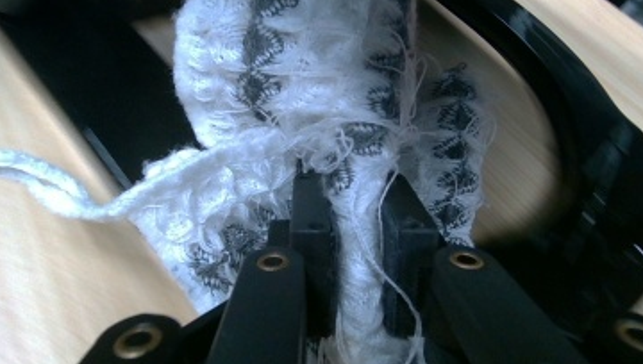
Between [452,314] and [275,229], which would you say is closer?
[452,314]

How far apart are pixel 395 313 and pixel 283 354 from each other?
3.7 centimetres

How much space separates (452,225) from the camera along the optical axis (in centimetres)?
10.3

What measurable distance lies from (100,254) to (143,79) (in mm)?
64

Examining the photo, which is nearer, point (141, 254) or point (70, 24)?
point (141, 254)

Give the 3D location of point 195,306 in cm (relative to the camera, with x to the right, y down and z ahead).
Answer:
(-2.8, 2.8, 8.6)

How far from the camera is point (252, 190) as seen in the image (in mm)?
96

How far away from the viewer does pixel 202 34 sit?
103 mm

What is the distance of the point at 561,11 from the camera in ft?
1.004

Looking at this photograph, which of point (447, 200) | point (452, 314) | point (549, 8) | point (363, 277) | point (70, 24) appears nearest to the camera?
point (452, 314)

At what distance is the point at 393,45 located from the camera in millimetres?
97

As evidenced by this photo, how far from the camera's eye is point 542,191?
0.178m

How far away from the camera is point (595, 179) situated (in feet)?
0.575

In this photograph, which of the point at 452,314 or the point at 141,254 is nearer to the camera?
the point at 452,314

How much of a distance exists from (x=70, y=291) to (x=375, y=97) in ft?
0.300

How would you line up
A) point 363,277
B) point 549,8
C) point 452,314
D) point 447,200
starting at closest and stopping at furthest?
1. point 452,314
2. point 363,277
3. point 447,200
4. point 549,8

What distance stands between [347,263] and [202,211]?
3.7cm

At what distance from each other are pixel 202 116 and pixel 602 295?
15.1 centimetres

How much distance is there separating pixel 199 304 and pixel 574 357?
0.070 metres

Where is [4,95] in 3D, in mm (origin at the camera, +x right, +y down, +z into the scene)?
(-103, -28, 122)

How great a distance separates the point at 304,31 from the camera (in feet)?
0.314

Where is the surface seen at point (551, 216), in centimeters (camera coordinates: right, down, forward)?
(9.9, 1.5, 17.0)

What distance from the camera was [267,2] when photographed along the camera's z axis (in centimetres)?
9.6
